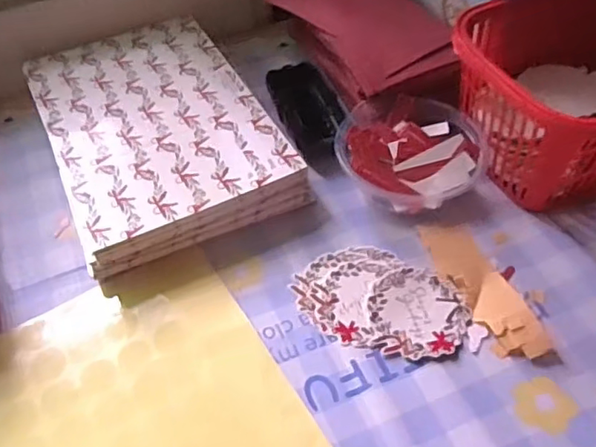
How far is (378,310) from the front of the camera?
1.353 ft

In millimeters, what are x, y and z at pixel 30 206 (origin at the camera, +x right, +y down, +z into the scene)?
(-231, -14, 484)

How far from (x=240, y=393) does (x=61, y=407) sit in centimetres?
11.8

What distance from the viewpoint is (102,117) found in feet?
1.629

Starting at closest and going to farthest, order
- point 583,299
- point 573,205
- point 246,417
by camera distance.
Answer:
point 246,417
point 583,299
point 573,205

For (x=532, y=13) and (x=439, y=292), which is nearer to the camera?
(x=439, y=292)

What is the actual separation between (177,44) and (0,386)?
1.142 ft

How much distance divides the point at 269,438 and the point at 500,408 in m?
0.146

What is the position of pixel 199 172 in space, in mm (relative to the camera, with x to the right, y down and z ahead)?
(-78, -40, 451)

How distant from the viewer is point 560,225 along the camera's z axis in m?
0.468

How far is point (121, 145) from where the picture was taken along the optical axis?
1.553 ft

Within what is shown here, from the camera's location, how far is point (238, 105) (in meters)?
0.499

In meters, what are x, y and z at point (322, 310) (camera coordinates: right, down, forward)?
(0.017, 0.062, 0.417)

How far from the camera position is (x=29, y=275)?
44.1 centimetres

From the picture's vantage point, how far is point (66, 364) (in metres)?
0.392

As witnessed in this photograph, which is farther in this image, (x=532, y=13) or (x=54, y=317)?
(x=532, y=13)

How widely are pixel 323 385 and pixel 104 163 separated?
0.246 m

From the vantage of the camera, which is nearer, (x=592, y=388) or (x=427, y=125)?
(x=592, y=388)

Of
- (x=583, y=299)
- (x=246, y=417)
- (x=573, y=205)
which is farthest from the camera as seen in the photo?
(x=573, y=205)

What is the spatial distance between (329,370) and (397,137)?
198 mm

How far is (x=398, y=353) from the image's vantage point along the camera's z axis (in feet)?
1.293

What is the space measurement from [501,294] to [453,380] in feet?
0.242

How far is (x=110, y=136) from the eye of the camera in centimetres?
48.0
